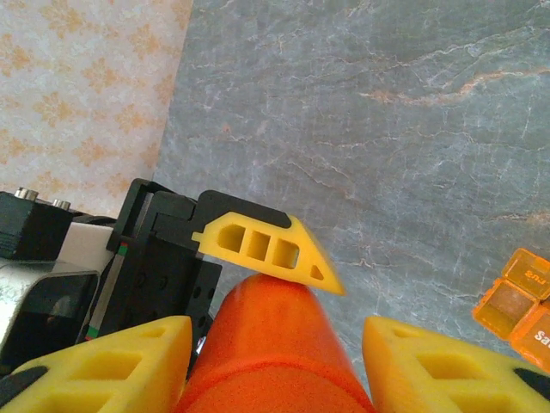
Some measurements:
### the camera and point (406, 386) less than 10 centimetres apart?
yep

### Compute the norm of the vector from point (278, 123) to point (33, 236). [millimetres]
347 millimetres

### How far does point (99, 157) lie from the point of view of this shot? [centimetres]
64.2 centimetres

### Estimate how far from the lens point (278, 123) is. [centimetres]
41.4 centimetres

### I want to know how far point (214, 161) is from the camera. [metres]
0.509 metres

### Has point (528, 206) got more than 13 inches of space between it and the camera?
nope

